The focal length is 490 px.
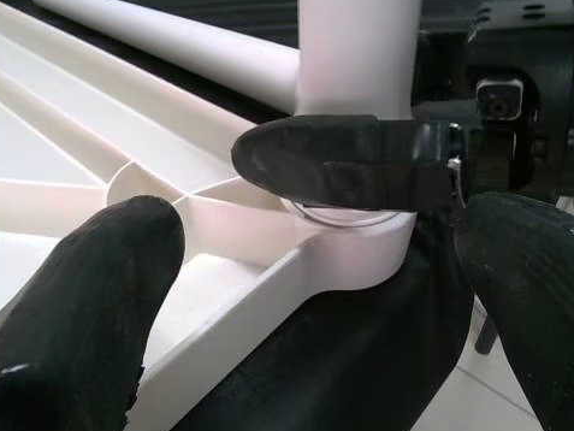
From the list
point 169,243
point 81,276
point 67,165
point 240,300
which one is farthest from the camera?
point 67,165

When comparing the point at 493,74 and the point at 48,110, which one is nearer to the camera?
the point at 493,74

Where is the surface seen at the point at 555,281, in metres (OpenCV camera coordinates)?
(0.038, 0.009, 0.070)

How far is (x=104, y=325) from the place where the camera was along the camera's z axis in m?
0.07

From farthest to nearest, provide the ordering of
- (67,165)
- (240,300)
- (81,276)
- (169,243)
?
(67,165), (240,300), (169,243), (81,276)

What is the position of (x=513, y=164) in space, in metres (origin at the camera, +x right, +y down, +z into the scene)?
(0.057, -0.013, 0.123)

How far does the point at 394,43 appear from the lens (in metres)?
0.12

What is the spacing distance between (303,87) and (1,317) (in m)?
0.10

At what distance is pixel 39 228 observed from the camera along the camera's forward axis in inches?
6.89

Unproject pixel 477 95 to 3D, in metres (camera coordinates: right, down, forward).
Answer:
(0.048, -0.031, 0.122)

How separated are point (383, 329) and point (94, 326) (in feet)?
0.38

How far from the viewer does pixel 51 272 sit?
2.59 inches

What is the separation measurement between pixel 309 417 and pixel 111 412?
0.08 m

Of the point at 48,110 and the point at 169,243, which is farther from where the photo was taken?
the point at 48,110

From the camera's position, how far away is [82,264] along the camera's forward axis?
0.07m

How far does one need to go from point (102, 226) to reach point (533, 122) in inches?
3.96

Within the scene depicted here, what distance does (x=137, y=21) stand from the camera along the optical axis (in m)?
0.29

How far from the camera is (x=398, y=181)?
0.11 m

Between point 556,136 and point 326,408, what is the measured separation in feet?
0.32

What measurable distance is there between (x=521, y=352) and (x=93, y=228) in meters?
0.07

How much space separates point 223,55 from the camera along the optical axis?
245mm

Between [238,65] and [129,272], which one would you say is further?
[238,65]

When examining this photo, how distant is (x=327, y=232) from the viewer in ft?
0.47
